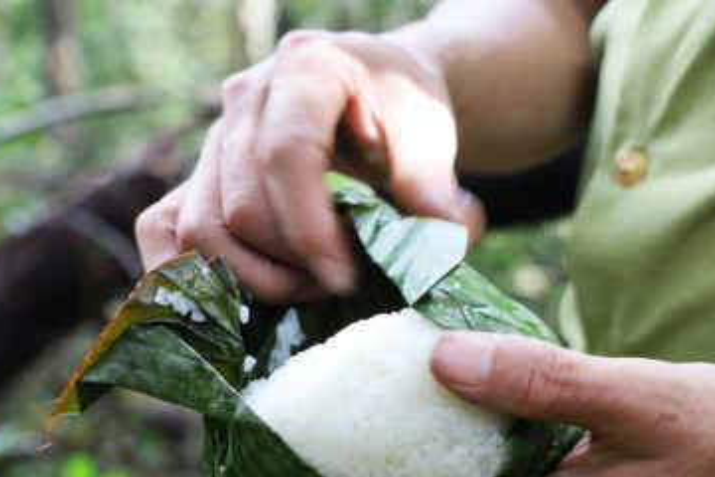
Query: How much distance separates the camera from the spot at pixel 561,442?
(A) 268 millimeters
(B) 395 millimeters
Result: B
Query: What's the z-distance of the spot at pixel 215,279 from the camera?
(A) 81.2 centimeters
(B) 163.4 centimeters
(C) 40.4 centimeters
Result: C
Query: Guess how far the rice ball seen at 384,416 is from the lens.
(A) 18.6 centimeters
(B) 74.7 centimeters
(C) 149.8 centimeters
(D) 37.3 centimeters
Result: D
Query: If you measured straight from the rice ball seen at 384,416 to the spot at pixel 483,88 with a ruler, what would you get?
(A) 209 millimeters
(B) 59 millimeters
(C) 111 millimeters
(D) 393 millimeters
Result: A
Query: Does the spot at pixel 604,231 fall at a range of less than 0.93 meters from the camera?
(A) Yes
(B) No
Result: A
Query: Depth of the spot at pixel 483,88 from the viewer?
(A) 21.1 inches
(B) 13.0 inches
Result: A
